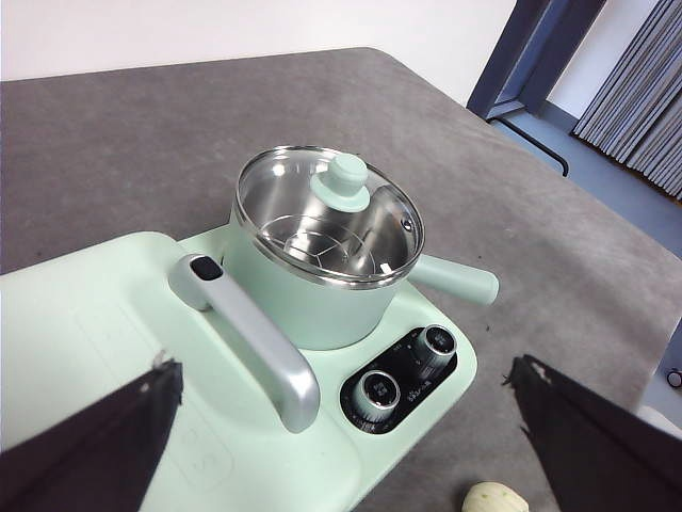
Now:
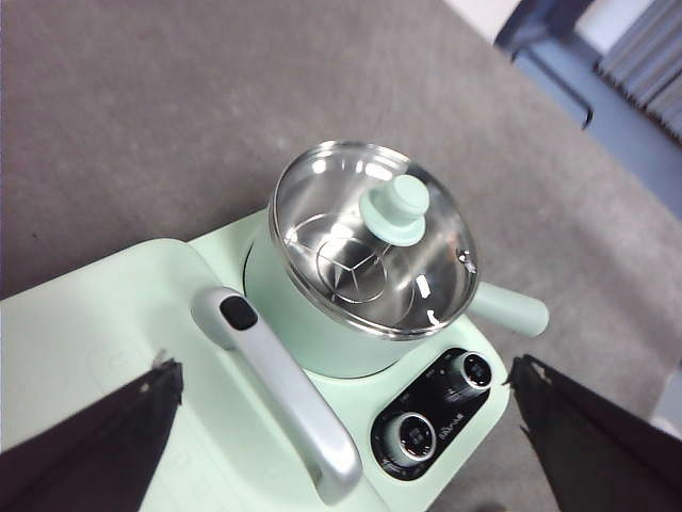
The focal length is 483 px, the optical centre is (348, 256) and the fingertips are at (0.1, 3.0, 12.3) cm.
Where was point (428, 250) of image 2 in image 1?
[379, 225]
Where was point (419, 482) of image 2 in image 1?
[387, 436]
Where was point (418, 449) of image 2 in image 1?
[383, 399]
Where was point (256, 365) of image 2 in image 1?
[223, 309]
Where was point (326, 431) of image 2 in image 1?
[285, 359]
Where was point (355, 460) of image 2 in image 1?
[312, 384]
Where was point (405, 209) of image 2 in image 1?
[347, 177]
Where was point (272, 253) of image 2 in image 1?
[240, 233]
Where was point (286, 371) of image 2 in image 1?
[249, 311]
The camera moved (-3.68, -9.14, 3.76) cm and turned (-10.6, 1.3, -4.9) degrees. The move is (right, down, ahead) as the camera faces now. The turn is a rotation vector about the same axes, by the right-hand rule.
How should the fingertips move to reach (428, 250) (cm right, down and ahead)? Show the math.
Match in image 1: (379, 225)
Lens distortion: small
With the camera's turn undone = (379, 225) rotated by (10.6, -1.3, 4.9) degrees = (375, 136)
Disparity in y = 136 − 250 = -114 px
Pixels from centre = 136 − 256 = -120 px
Depth = (focal length × move down − pixels from centre × move ahead) ÷ disparity = (483 × (-9.14) − (-120) × 3.76) ÷ (-114) = (-4414.62 − (-451.2)) ÷ (-114) = -3963.42 ÷ (-114) = 34.8 cm
Right of the camera = (x − centre x) × depth ÷ focal length = (428 − 348) × 34.8 ÷ 483 = 5.8 cm
Down from the camera = (y − centre y) × depth ÷ focal length = (250 − 256) × 34.8 ÷ 483 = -0.4 cm
Offset = (right, down, depth) − fingertips = (5.8, -0.4, 34.8) − (0.1, 3.0, 12.3) = (5.7, -3.4, 22.5) cm
Between the fingers? no
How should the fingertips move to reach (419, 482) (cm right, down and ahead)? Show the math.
Match in image 1: (387, 436)
Lens distortion: small
With the camera's turn undone = (387, 436) rotated by (10.6, -1.3, 4.9) degrees = (363, 342)
Disparity in y = 342 − 482 = -140 px
Pixels from centre = 342 − 256 = 86 px
Depth = (focal length × move down − pixels from centre × move ahead) ÷ disparity = (483 × (-9.14) − 86 × 3.76) ÷ (-140) = (-4414.62 − 323.36) ÷ (-140) = -4737.98 ÷ (-140) = 33.8 cm
Right of the camera = (x − centre x) × depth ÷ focal length = (419 − 348) × 33.8 ÷ 483 = 5.0 cm
Down from the camera = (y − centre y) × depth ÷ focal length = (482 − 256) × 33.8 ÷ 483 = 15.8 cm
Offset = (right, down, depth) − fingertips = (5.0, 15.8, 33.8) − (0.1, 3.0, 12.3) = (4.9, 12.8, 21.5) cm
Between the fingers? no
